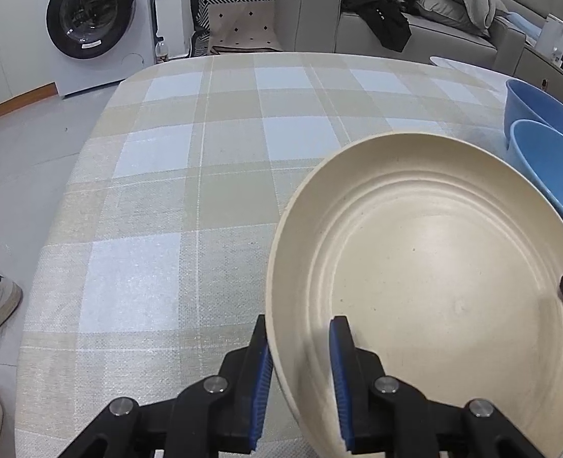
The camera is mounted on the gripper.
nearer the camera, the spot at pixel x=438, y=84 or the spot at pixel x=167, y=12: the spot at pixel x=438, y=84
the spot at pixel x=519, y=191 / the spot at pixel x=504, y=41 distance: 248 cm
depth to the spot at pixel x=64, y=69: 154 cm
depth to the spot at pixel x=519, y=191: 18 cm
